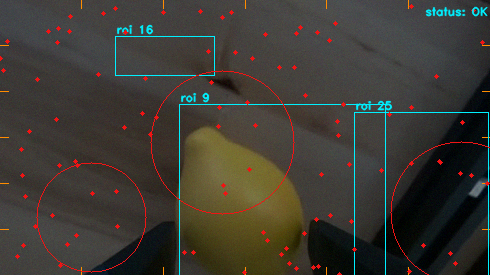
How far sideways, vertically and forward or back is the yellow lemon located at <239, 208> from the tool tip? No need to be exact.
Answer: 0 cm to the left, then 1 cm up, then 0 cm forward
